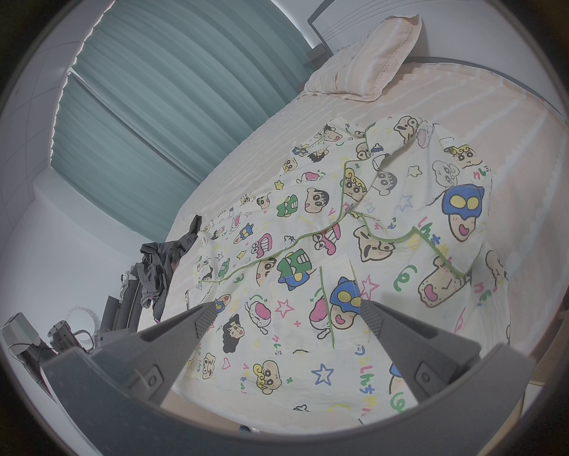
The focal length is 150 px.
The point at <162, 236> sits 2.15 m from the camera.
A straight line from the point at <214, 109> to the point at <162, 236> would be 2.12 m long.
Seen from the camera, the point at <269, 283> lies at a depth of 0.21 m.
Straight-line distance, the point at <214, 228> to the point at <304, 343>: 0.41 m.
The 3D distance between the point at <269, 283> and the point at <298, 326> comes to 0.07 m.
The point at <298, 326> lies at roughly 0.16 m from the camera.
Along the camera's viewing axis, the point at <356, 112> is 0.31 m out.
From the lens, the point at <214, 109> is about 1.13 m away.
